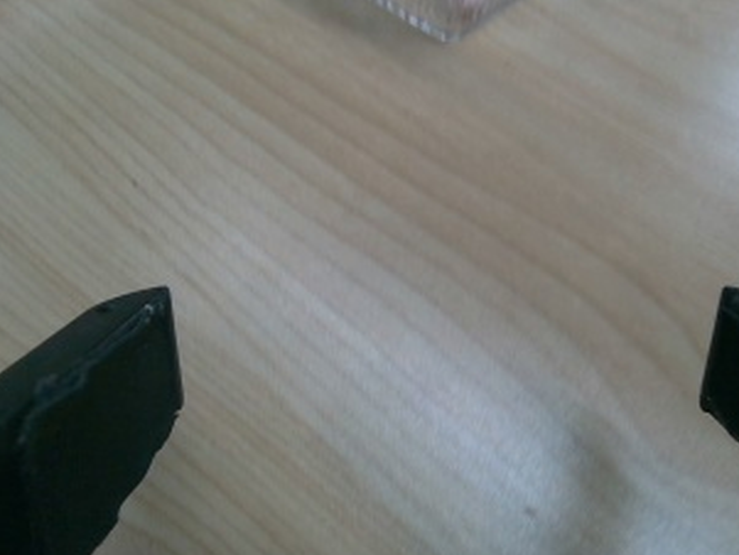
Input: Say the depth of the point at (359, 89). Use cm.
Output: Around 18.1 cm
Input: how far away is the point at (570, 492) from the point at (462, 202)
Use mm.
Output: Around 82 mm
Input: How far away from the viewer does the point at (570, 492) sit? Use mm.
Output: Around 116 mm
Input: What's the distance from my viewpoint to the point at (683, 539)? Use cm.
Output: Around 11.0 cm
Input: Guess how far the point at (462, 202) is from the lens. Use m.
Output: Around 0.156 m
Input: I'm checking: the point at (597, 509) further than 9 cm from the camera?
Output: Yes
